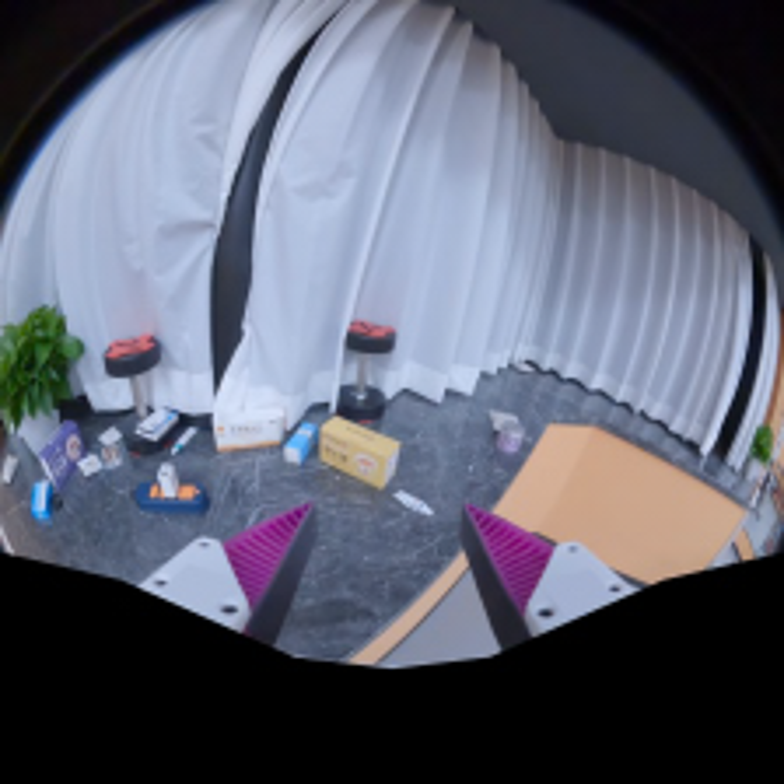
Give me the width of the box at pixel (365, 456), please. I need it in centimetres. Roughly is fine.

Approximately 11 centimetres

